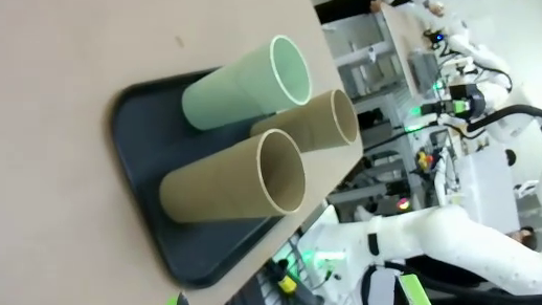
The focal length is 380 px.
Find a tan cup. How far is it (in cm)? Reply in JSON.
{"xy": [254, 179], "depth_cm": 34.5}
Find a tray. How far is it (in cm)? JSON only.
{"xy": [154, 138], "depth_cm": 45.1}
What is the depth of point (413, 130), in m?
2.303
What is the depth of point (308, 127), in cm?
53.9
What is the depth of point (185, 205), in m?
0.412
